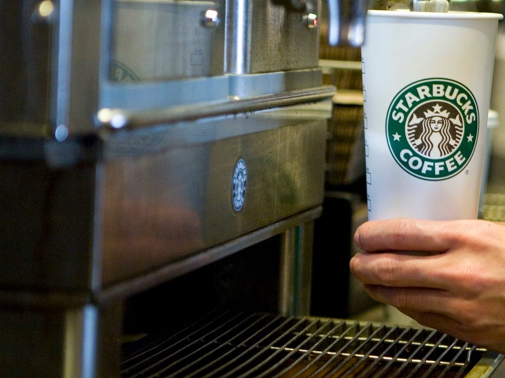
the starbucks paper cup at <426, 111> real width = 8 cm
measured depth of the starbucks paper cup at <426, 111> = 96 cm
the starbucks paper cup at <426, 111> / the metal grate at <295, 374> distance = 19 cm
depth of the metal grate at <295, 374> = 95 cm
